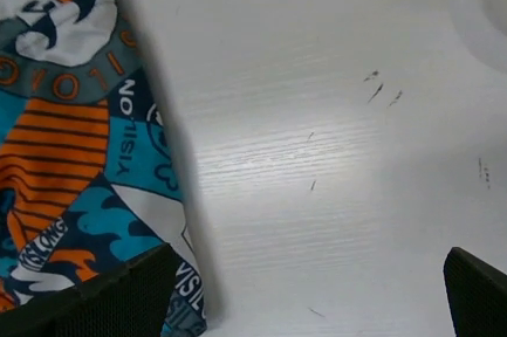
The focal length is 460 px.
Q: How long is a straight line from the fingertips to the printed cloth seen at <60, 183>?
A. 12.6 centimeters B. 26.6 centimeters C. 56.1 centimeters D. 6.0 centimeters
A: B.
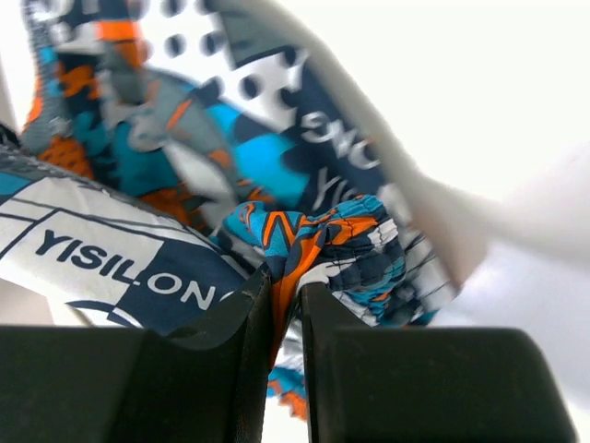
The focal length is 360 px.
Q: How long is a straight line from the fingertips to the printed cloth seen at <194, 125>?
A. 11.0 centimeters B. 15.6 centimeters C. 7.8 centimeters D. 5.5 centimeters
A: A.
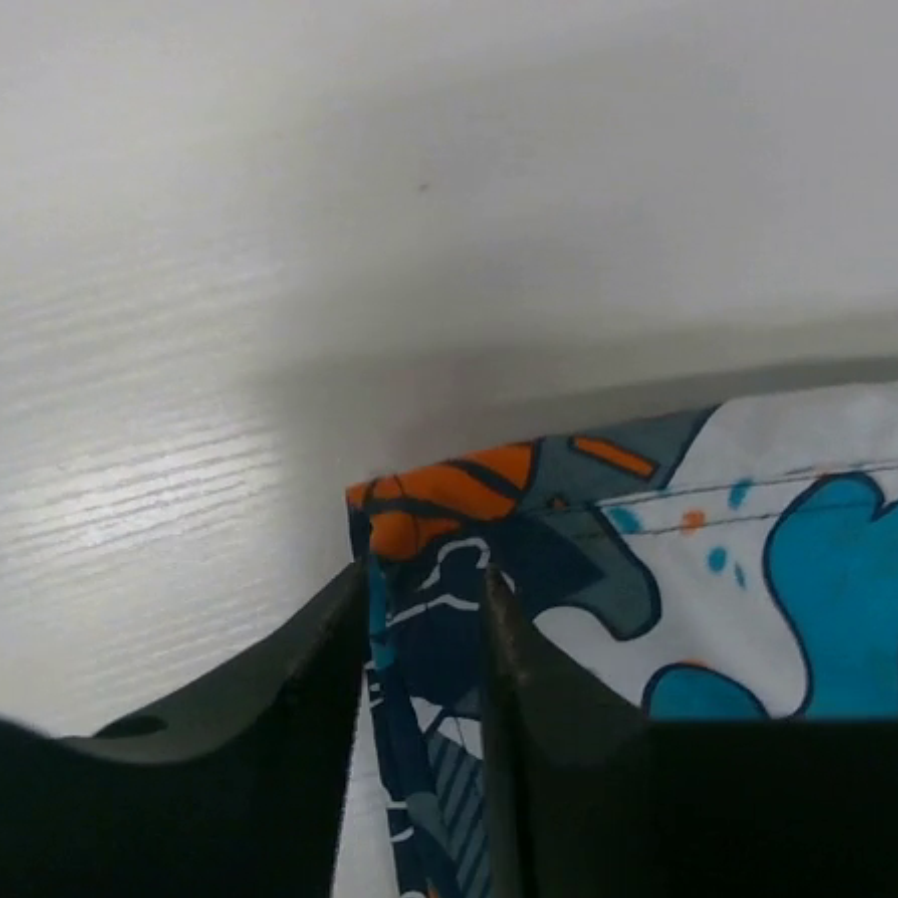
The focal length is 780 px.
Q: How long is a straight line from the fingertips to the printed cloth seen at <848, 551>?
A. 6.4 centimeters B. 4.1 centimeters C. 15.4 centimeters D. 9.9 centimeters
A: D.
